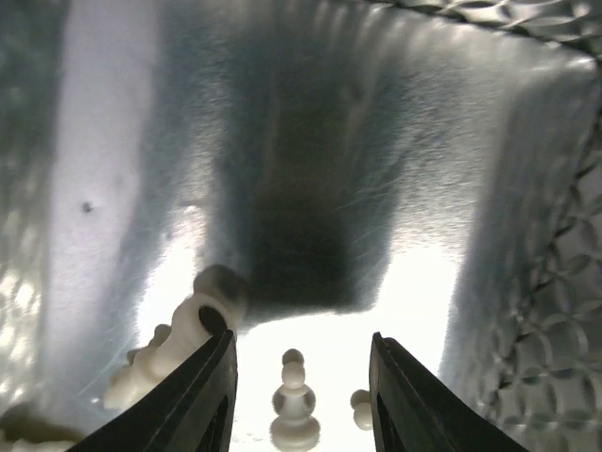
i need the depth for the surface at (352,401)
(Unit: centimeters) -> 12.2 centimeters.
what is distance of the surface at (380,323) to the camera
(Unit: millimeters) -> 116 millimeters.
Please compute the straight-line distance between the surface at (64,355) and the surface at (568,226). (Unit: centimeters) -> 15.7 centimeters.
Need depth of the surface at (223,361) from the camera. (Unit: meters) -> 0.082 meters.
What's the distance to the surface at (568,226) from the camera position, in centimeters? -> 10.4 centimeters.
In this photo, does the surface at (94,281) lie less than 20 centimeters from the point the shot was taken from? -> Yep.
